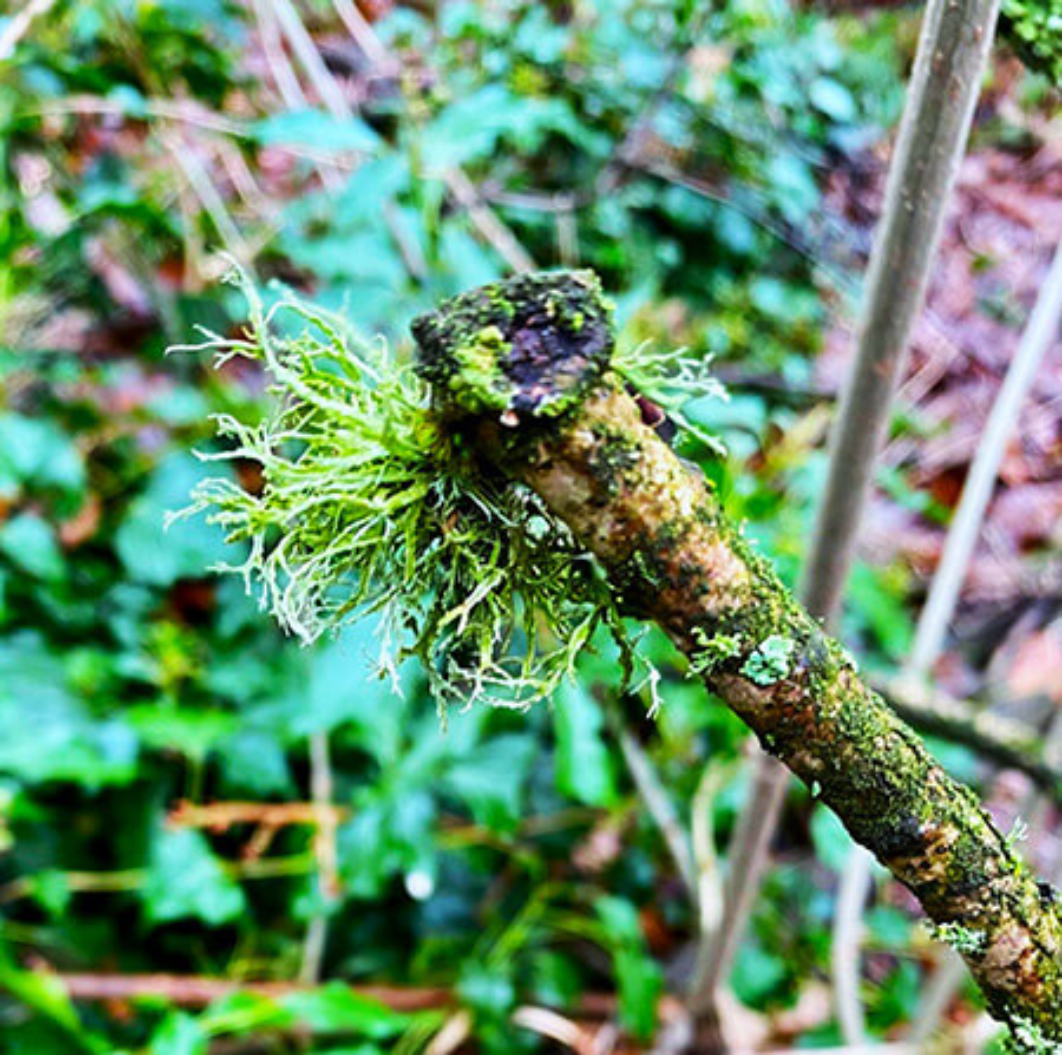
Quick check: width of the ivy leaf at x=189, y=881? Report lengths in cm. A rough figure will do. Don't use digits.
four centimetres
